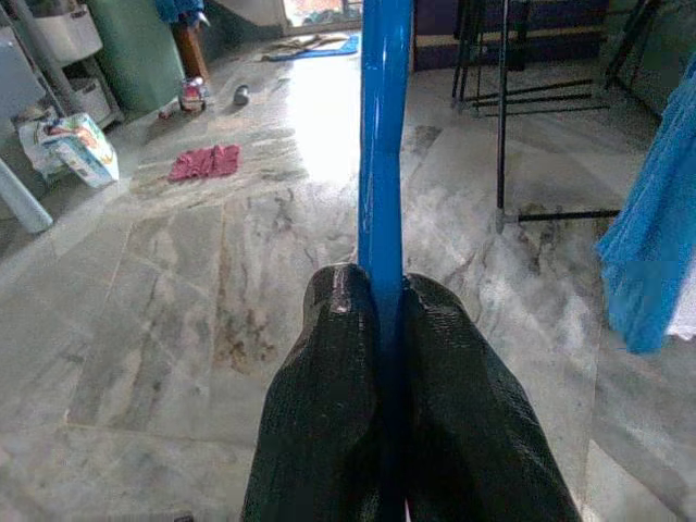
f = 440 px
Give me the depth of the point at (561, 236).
about 113.6 centimeters
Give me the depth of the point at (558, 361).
about 86.8 centimeters
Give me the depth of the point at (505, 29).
about 101.0 centimeters
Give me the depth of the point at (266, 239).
about 124.8 centimeters
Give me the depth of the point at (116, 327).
about 105.0 centimeters
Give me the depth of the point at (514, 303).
about 98.3 centimeters
